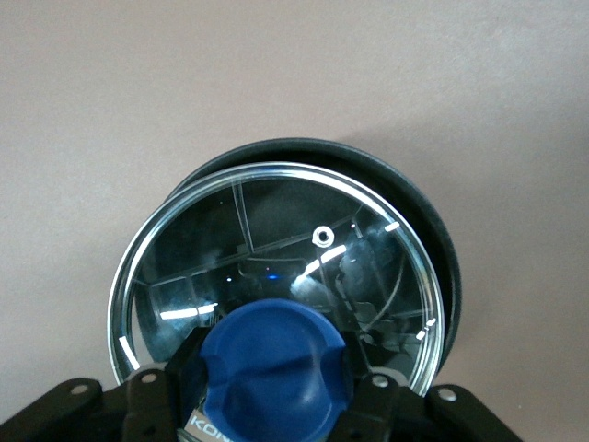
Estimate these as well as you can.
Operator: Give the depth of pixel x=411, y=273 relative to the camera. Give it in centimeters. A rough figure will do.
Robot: Pixel x=411, y=273 sits about 17 cm away.
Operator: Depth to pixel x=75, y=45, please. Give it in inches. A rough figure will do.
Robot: That's 10 in.
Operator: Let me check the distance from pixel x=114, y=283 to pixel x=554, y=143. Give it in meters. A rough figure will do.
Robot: Somewhere around 0.28 m.
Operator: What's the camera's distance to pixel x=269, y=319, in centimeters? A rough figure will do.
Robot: Roughly 14 cm.
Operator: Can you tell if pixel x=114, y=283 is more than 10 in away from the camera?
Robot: No
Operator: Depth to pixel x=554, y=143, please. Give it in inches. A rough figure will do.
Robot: Somewhere near 9 in.
